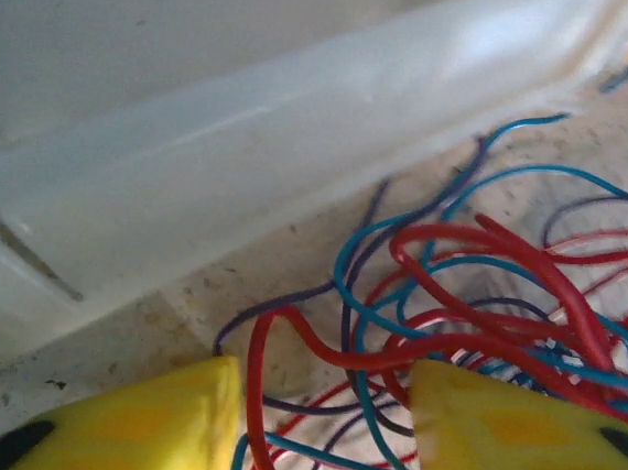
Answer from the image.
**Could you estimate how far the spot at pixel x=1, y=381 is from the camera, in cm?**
Roughly 8 centimeters from the viewpoint.

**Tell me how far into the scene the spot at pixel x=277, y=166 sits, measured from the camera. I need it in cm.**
About 5 centimeters.

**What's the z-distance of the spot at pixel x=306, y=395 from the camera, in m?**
About 0.10 meters from the camera.

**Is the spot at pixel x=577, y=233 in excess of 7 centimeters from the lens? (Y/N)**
Y

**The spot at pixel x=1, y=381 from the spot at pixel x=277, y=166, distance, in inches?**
Just about 3 inches.

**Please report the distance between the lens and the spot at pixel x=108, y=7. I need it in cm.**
The depth is 7 centimeters.

